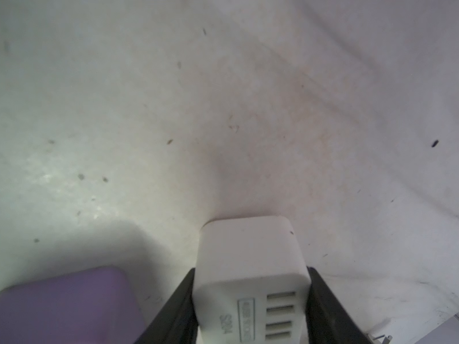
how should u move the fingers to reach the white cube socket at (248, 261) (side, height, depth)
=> Left: 0.3cm, up: 2.1cm and back: 0.8cm.
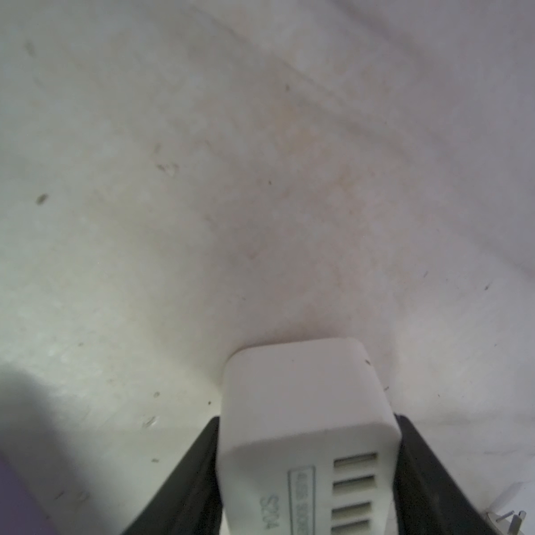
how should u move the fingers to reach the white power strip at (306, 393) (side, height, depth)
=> Left: 0.2cm, up: 2.1cm and back: 0.4cm.
